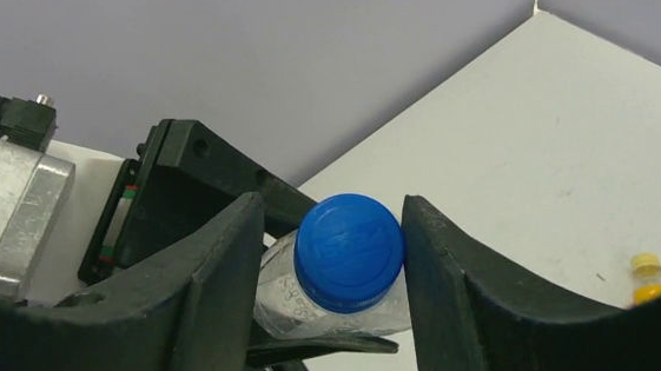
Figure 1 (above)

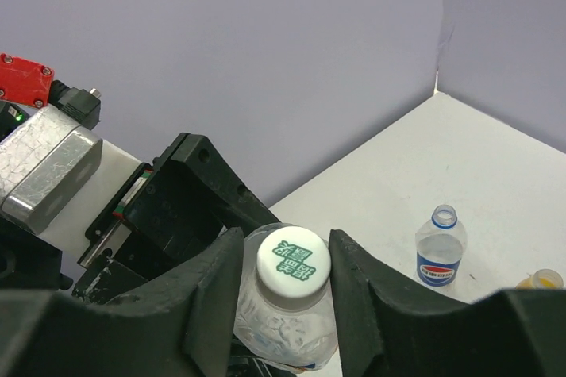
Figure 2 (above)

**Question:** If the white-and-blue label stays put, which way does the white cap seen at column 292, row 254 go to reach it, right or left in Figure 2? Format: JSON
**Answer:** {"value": "right"}

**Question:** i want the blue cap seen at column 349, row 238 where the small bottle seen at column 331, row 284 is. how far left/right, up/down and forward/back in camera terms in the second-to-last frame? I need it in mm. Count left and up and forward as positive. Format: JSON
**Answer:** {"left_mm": 4, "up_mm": -11, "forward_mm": -3}

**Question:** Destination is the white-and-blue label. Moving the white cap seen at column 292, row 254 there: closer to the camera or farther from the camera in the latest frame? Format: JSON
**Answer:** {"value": "farther"}

